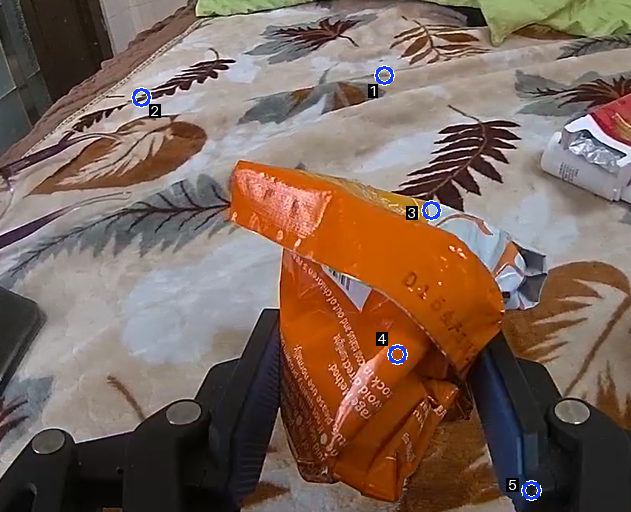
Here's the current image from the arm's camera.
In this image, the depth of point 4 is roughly 9 cm.
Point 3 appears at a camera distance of 11 cm.
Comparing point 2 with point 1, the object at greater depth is point 2.
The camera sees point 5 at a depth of 7 cm.
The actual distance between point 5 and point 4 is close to 3 cm.
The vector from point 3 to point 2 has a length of 49 cm.
